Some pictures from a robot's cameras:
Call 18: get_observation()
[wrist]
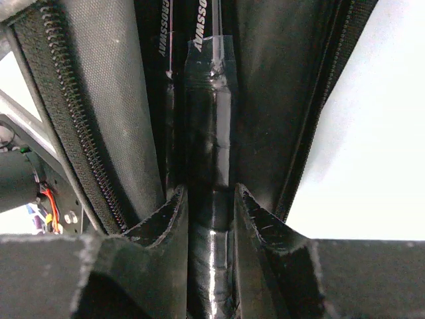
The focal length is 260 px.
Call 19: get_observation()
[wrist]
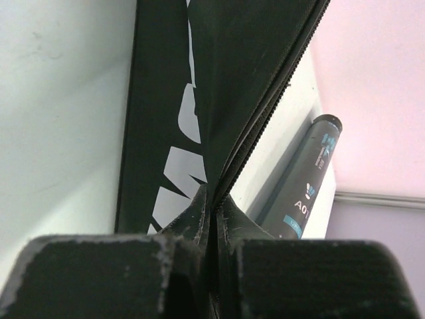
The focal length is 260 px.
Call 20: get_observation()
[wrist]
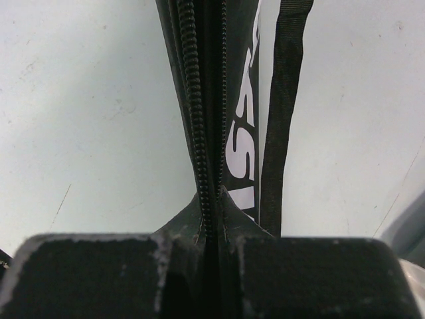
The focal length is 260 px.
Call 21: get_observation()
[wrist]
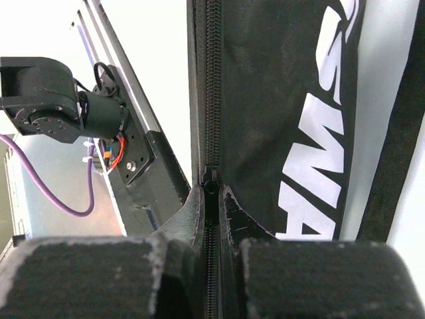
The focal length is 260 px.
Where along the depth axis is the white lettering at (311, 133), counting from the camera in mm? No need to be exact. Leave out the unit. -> 218
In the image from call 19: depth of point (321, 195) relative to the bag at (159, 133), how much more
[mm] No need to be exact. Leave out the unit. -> 512
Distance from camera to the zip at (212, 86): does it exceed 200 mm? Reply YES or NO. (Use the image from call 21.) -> NO
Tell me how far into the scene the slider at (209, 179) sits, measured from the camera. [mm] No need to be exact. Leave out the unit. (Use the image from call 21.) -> 126
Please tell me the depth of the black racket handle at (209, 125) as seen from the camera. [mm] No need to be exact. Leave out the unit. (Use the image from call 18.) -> 132
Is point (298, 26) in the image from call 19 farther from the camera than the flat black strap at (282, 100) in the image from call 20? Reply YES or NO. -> NO
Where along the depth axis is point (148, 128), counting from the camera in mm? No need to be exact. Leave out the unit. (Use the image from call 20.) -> 233
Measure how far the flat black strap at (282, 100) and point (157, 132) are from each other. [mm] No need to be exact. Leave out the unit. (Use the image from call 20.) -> 126
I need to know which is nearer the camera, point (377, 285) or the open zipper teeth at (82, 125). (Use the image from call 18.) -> point (377, 285)
